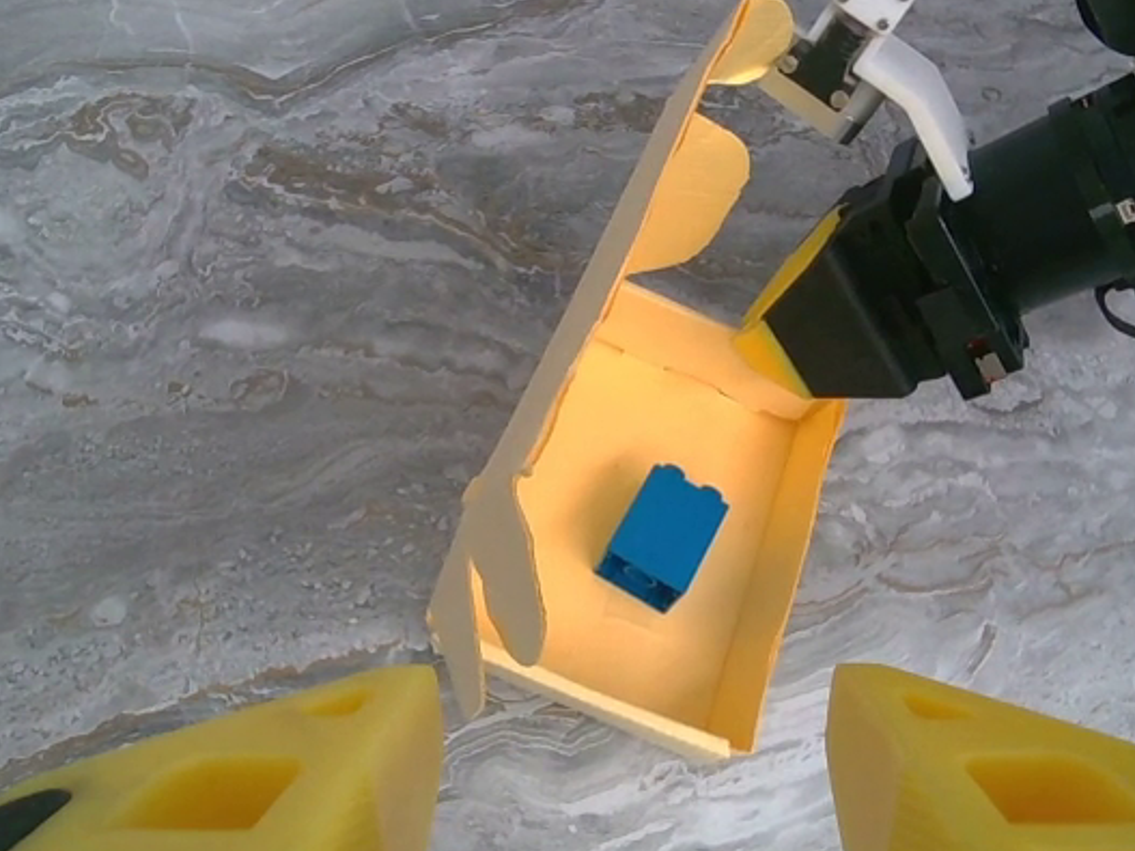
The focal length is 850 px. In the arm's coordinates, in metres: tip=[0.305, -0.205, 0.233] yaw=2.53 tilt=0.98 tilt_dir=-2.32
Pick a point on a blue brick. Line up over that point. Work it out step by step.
Blue brick: pixel (666, 533)
Going straight down, the gripper lands at: (505, 818)
Error right in the picture ≈ 0.049 m
Error up in the picture ≈ 0.089 m
Picture right, in the arm's axes = (cos(yaw), sin(yaw)) = (cos(2.53), sin(2.53)) = (-0.819, 0.574)
Picture up, in the arm's axes = (-sin(yaw), cos(yaw)) = (-0.574, -0.819)
Move = error right · picture right + error up · picture up = 0.049 · (-0.819, 0.574) + 0.089 · (-0.574, -0.819) = (-0.091, -0.045) m
Goal = tip + move = (0.305, -0.205) + (-0.091, -0.045) = (0.214, -0.250) m
Distance to move = √((-0.091)² + (-0.045)²) = 0.102 m
Lined up to begin with (within 0.02 m)? 0.102 ≥ 0.02, so no
